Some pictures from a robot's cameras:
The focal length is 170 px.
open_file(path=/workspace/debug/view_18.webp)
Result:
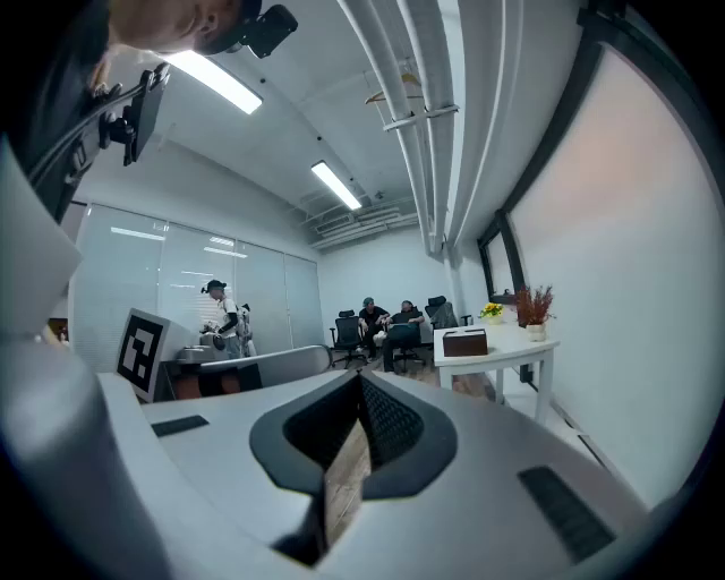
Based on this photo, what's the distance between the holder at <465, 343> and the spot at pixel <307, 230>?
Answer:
440 cm
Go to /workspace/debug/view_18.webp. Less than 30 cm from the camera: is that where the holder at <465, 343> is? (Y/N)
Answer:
N
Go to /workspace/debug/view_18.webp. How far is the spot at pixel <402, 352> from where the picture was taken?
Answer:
281 cm
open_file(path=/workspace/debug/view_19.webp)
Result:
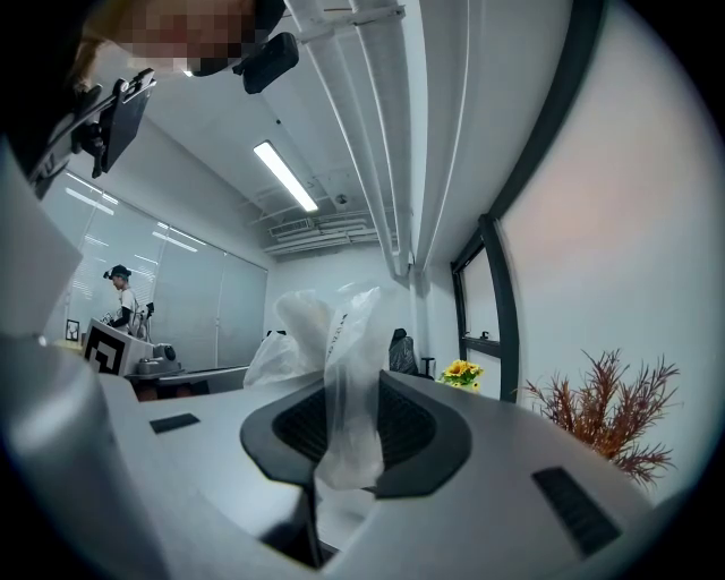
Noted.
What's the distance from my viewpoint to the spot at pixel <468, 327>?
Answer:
164 cm
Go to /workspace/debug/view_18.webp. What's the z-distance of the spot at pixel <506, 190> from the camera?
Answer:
106 cm
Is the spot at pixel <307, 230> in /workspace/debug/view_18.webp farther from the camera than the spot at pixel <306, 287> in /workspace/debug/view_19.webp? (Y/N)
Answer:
Y
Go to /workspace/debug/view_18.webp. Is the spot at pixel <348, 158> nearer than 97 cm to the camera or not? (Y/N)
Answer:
N
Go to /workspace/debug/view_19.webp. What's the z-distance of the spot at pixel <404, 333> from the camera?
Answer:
255 cm
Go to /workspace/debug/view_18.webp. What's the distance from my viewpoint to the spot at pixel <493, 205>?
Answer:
133 cm
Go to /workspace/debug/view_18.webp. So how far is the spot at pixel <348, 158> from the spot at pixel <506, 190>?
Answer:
229 cm
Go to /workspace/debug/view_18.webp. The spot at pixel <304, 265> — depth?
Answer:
403 cm
